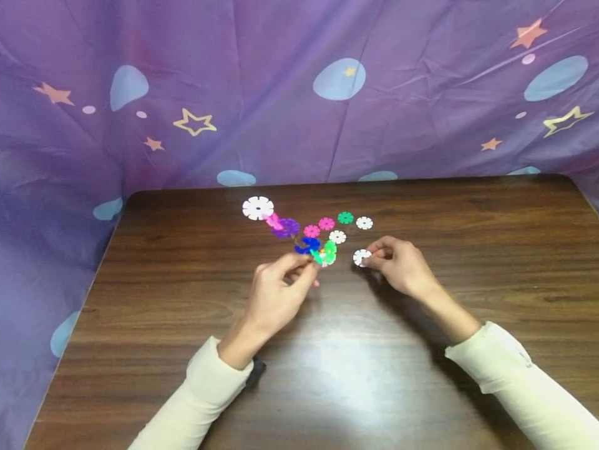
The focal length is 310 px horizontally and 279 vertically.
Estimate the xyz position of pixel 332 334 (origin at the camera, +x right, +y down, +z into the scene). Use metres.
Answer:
(0.054, 0.201, 0.508)

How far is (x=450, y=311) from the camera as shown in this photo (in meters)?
0.390

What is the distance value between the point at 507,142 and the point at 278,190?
463 millimetres

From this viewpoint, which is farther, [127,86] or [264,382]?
[264,382]

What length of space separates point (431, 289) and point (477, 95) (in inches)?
12.46

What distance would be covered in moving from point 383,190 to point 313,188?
0.159 m

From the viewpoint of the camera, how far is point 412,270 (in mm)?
439

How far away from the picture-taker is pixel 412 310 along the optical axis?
20.69 inches

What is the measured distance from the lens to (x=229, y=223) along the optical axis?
658mm

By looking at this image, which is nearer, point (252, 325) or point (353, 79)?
point (252, 325)

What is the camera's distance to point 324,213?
655mm

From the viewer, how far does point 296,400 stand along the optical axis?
451mm

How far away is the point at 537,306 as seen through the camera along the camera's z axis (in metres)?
0.509

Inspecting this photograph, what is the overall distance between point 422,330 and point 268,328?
0.279m

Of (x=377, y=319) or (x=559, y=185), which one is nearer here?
(x=377, y=319)

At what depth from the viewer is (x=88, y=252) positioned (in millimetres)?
597

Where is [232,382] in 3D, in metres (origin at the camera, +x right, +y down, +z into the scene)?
(-0.080, 0.211, 0.370)

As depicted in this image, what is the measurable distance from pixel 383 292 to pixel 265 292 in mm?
261

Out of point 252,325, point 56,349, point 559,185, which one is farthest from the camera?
point 559,185

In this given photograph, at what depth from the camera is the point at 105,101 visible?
15.55 inches

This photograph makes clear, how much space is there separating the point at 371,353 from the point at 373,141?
1.293 feet

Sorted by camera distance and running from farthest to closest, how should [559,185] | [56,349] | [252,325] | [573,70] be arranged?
[559,185] → [56,349] → [573,70] → [252,325]

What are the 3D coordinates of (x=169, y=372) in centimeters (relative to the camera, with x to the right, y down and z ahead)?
(-20.6, 25.8, 48.3)
